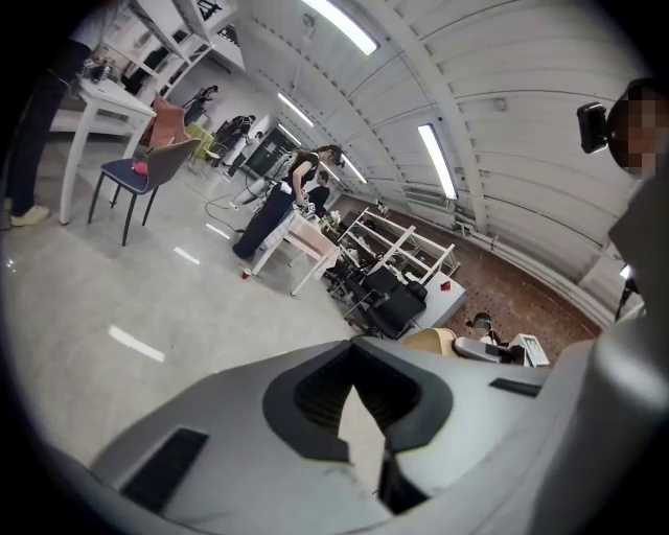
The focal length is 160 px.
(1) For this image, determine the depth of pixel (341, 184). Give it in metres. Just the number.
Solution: 5.28
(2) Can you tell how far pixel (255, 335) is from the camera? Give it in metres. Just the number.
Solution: 0.95
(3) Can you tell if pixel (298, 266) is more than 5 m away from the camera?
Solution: Nope
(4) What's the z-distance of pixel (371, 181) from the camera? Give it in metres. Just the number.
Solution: 4.73
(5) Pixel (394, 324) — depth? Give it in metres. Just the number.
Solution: 2.04
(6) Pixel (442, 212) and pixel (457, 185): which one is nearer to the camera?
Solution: pixel (457, 185)
